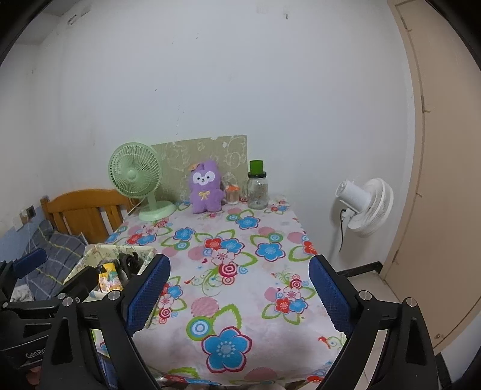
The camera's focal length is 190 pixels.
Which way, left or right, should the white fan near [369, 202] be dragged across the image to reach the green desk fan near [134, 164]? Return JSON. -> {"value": "left"}
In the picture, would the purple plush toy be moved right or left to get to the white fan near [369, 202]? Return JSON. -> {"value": "right"}
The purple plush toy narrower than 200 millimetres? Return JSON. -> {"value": true}
